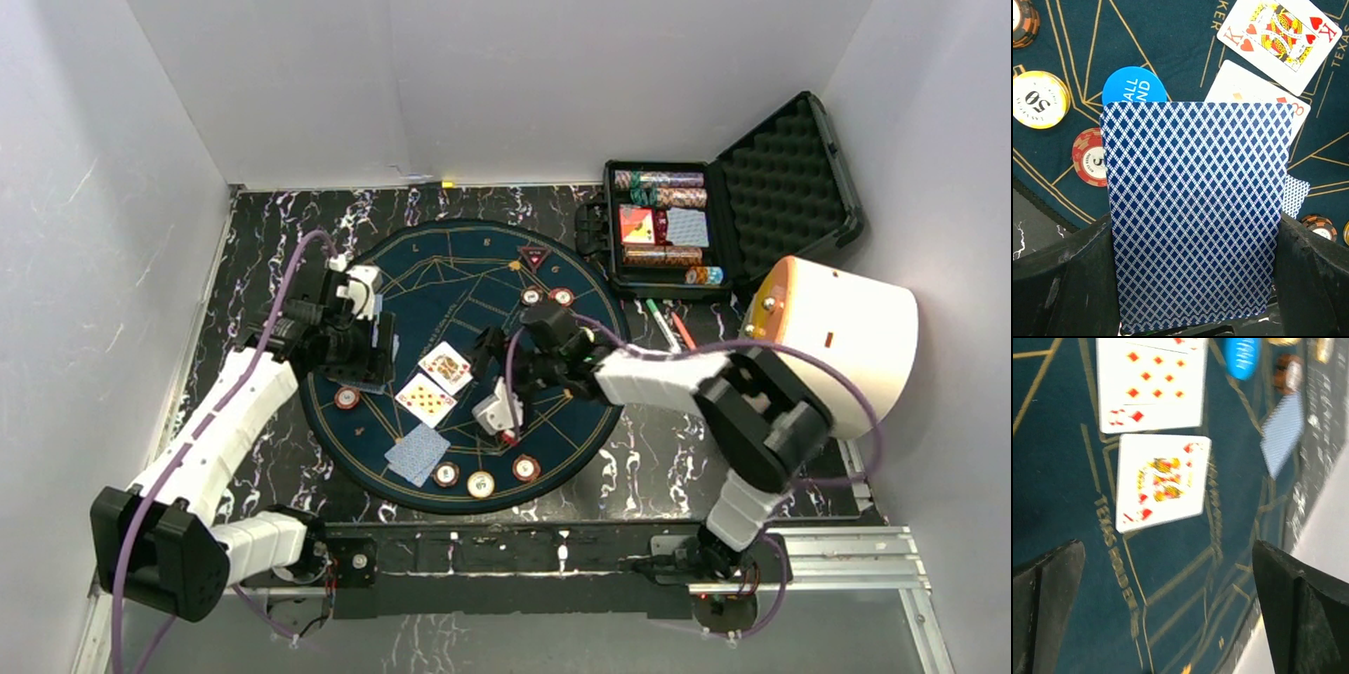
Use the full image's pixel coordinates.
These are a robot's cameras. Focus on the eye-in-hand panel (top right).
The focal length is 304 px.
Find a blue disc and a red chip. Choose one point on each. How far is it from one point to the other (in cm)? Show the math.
Blue disc: pixel (1133, 85), depth ≈ 23.3 cm
Red chip: pixel (1089, 157), depth ≈ 23.6 cm
Offset across the image ≈ 6.6 cm
Depth offset = 23.6 - 23.3 = 0.3 cm
Distance = sqrt(offset across the image^2 + depth offset^2) = sqrt(6.6^2 + 0.3^2) = 6.6 cm
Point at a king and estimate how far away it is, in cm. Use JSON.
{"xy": [1278, 38], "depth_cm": 24.1}
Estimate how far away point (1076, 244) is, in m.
0.093
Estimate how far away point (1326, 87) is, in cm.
26.2
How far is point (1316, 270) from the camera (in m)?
0.078
